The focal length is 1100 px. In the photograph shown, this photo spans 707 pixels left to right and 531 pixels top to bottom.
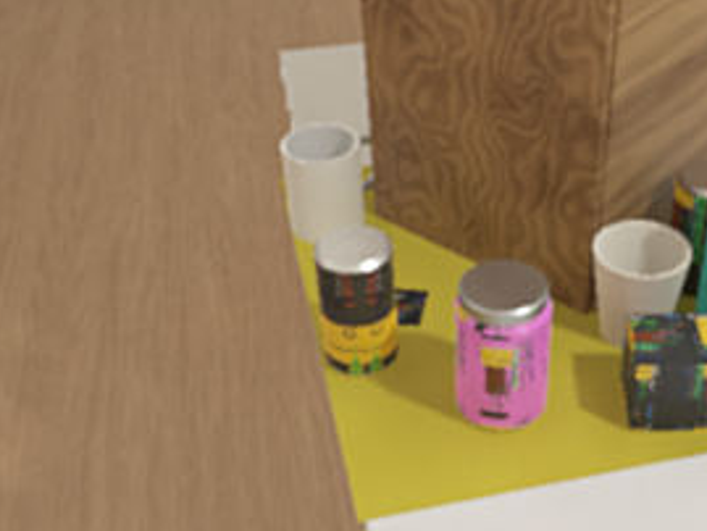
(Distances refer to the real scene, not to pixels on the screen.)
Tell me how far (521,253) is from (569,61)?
21.6cm

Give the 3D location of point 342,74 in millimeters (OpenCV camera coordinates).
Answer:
(-13, -247, 1440)

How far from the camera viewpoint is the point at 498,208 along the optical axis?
1.033 meters

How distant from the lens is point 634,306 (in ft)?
3.061

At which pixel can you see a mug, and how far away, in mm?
(327,182), 1094 mm

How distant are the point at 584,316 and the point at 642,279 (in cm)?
11.6

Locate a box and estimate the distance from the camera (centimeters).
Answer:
(703, 371), 84.9 centimeters

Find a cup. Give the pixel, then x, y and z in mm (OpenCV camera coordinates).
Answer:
(637,256), at (259, -9, 987)

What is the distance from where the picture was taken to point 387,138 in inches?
43.20

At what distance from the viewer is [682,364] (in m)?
0.850

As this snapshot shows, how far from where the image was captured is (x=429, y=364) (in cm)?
97.9

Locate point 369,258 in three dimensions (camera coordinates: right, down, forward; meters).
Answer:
(0.013, -0.005, 0.906)

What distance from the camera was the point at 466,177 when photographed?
3.421 feet

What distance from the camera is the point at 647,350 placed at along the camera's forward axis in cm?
86.5

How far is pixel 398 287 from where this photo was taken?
1071 millimetres
